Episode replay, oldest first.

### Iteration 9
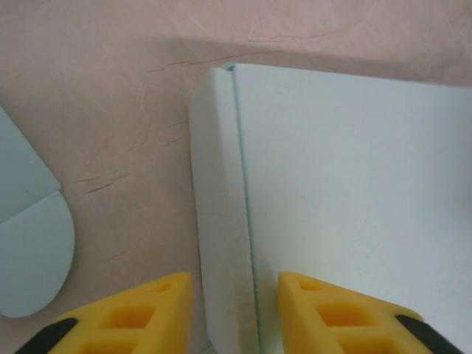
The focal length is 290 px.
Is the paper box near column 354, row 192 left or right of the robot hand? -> I'd say right.

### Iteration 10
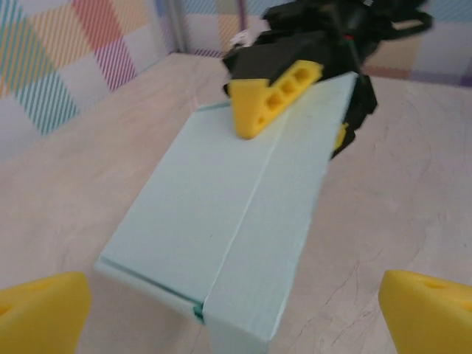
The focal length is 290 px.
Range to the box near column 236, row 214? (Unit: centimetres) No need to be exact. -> Maybe 15 centimeters.

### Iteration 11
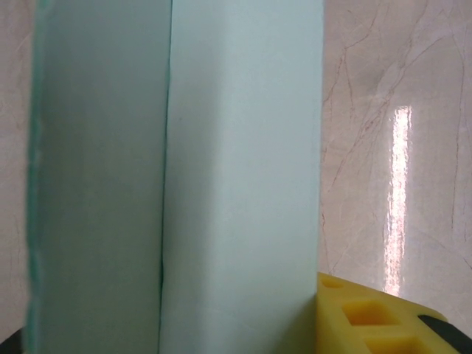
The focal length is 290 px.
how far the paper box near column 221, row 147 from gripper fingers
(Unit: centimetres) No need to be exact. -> I estimate 5 centimeters.

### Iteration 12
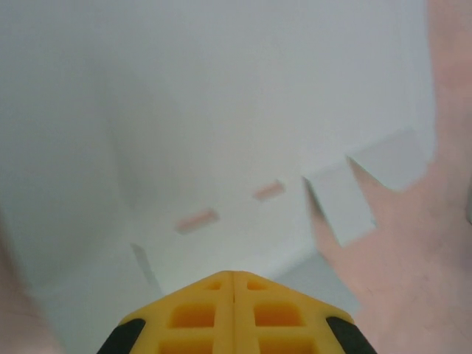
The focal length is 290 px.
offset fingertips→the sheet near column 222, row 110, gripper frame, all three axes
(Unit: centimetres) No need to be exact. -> To get to the sheet near column 222, row 110: 1 centimeter left, 4 centimeters up and 7 centimeters forward.

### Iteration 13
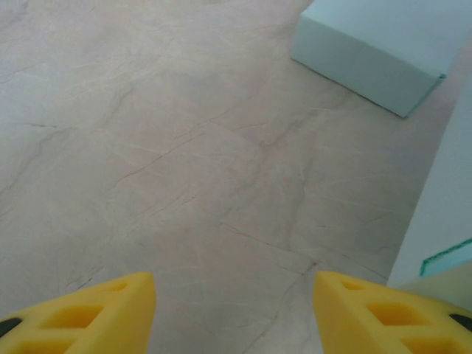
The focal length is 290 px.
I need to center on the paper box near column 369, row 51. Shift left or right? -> For the paper box near column 369, row 51, it's right.
